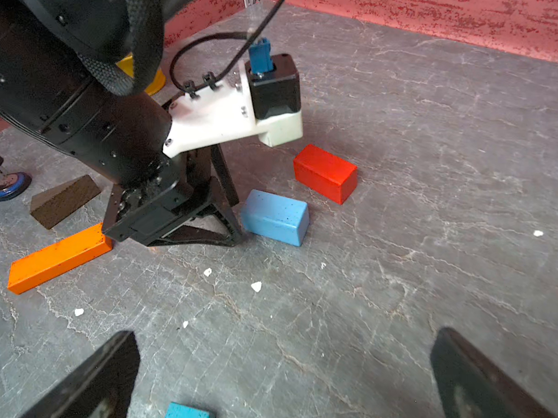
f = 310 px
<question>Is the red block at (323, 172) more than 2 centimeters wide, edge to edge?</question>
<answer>Yep</answer>
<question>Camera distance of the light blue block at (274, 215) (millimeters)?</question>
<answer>Roughly 274 millimeters</answer>
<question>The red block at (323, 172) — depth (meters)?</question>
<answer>Roughly 0.300 meters</answer>
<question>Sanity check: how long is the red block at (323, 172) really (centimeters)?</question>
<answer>Roughly 6.5 centimeters</answer>
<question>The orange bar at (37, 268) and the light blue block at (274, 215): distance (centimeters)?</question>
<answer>Roughly 23.0 centimeters</answer>
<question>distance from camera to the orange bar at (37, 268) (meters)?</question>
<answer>Roughly 0.290 meters</answer>
